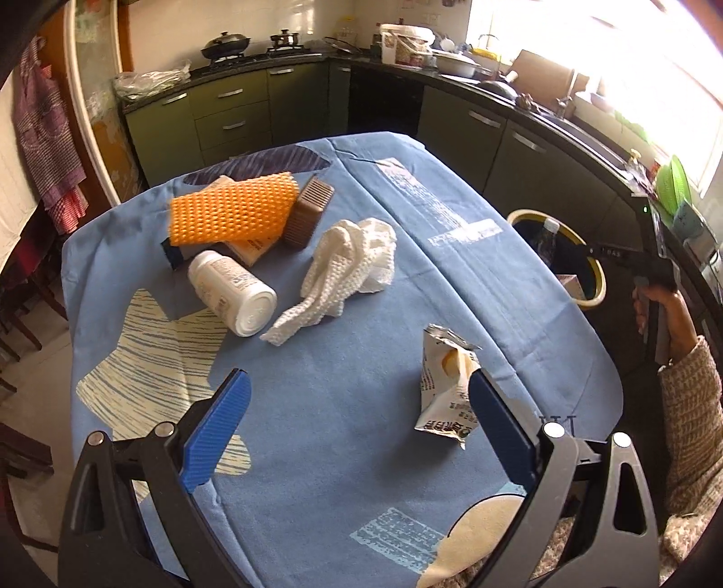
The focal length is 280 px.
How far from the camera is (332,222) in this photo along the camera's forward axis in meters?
0.32

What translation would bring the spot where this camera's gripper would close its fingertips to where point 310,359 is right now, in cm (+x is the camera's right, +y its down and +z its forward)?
(-3.9, 1.6, 8.9)

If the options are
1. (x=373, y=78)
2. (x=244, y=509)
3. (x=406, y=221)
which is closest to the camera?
(x=244, y=509)

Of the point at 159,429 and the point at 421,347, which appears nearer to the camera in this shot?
the point at 159,429

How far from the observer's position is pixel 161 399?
18.3 cm

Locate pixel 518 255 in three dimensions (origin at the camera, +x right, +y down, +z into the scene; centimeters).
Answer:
(20.4, -5.2, 31.0)

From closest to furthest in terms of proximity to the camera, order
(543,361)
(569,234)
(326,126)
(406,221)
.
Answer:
(543,361), (406,221), (569,234), (326,126)

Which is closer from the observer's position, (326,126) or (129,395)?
(129,395)

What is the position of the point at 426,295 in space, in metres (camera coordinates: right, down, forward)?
(0.066, -0.001, 0.263)

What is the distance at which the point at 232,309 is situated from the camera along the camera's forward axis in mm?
196

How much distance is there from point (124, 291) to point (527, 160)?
3.246ft

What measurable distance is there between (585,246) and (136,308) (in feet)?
2.43

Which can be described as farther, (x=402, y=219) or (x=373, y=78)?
(x=373, y=78)

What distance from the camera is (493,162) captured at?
78.5 centimetres

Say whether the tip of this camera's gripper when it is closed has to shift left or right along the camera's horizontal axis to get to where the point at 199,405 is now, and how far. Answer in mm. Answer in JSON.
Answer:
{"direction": "left", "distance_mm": 56}

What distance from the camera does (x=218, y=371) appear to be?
206 millimetres

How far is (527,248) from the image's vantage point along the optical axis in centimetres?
32.1

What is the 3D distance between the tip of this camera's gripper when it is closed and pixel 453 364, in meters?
0.09

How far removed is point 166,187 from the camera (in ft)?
1.08

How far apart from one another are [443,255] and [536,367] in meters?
0.16

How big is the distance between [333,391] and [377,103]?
4.601 ft

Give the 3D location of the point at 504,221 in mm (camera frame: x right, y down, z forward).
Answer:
(209, -107, 350)

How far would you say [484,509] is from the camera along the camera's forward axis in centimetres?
14.7

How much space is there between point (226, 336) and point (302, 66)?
178.2cm

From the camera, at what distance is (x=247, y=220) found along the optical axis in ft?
0.82

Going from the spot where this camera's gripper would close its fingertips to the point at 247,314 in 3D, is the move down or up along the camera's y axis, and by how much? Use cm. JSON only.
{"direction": "up", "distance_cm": 2.1}

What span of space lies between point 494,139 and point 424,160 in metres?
0.54
